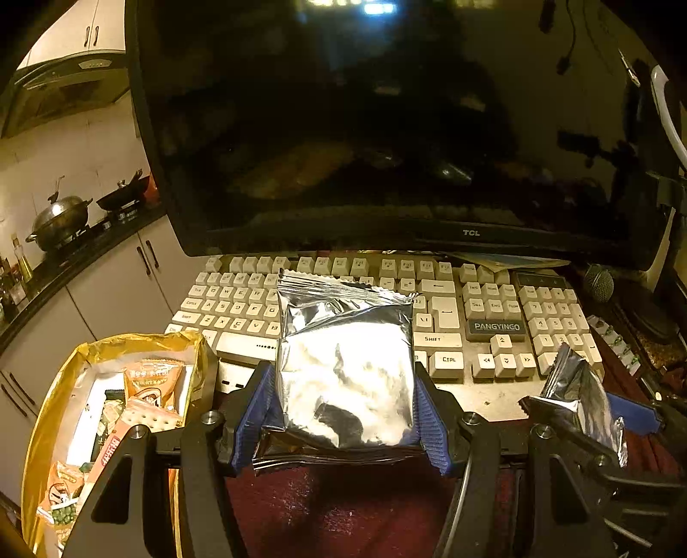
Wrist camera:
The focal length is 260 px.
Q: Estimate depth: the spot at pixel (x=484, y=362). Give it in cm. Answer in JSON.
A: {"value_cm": 17.1}
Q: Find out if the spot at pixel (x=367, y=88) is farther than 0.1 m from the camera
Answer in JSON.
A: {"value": true}
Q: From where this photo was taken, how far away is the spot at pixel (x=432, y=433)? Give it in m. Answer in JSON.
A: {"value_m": 0.078}
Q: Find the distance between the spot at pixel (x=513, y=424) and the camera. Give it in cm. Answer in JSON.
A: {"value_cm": 14.4}
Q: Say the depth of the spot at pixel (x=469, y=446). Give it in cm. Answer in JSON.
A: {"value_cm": 6.4}
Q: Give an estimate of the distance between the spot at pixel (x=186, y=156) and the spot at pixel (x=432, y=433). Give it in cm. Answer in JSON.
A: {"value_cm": 32.5}
